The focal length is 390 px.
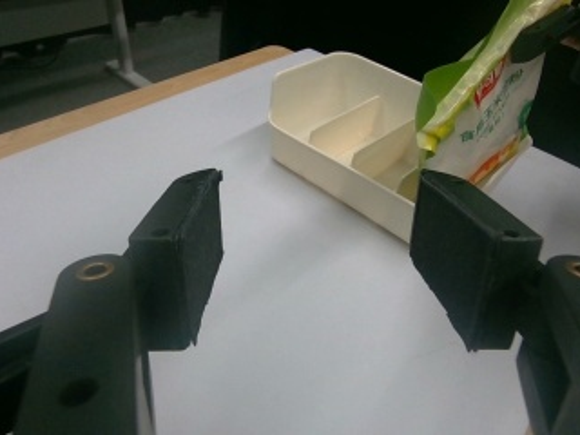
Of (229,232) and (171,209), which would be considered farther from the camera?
(229,232)

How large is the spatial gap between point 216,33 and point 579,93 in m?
2.09

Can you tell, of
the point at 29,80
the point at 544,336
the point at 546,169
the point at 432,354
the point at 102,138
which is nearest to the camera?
the point at 544,336

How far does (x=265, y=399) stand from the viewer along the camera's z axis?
260 mm

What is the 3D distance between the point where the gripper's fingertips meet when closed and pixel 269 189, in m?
0.31

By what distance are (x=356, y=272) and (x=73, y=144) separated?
333mm

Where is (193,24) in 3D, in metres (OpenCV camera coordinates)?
(-0.600, -1.197, 2.434)

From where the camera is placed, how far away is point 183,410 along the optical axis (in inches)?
9.84

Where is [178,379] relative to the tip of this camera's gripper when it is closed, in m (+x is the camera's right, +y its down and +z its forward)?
(-0.080, 0.113, 0.156)

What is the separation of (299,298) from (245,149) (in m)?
0.21

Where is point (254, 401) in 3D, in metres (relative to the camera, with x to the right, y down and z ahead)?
(-0.023, 0.121, 0.259)

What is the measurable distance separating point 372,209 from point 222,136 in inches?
8.25

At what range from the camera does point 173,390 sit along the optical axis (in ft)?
0.85

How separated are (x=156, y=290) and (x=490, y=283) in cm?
6.7

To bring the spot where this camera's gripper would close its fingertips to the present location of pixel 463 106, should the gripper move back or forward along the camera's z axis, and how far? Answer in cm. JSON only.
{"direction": "forward", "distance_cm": 13.7}

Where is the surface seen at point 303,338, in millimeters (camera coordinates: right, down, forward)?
(10, 91, 295)

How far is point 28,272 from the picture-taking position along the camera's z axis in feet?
1.01

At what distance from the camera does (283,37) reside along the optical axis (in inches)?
52.58

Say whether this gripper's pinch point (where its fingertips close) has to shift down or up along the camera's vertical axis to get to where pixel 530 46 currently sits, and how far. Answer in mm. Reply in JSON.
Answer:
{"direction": "up", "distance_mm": 106}

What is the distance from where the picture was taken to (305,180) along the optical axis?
0.43m

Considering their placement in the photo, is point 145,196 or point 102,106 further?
point 102,106

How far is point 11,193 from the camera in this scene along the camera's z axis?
0.37 meters

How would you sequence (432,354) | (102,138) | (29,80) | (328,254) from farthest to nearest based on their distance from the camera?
(29,80), (102,138), (328,254), (432,354)

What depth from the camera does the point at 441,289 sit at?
96 mm

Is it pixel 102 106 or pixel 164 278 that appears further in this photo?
pixel 102 106

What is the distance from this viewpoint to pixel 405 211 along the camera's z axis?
341 millimetres

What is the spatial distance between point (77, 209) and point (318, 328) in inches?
9.64
